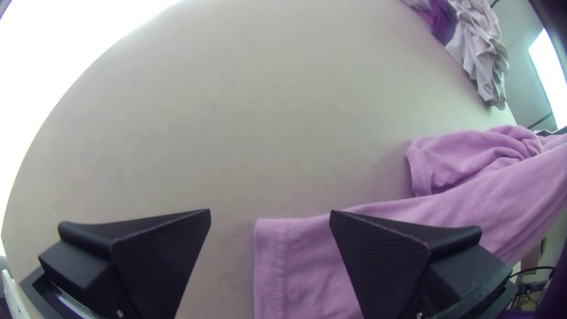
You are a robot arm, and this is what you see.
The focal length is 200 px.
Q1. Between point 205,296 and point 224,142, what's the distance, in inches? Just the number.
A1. 4.9

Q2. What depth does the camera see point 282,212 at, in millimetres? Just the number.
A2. 149

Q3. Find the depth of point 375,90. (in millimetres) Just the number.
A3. 186

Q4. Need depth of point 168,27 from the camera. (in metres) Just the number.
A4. 0.191

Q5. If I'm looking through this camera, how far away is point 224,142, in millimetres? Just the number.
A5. 159

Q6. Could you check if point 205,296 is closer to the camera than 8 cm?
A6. No.

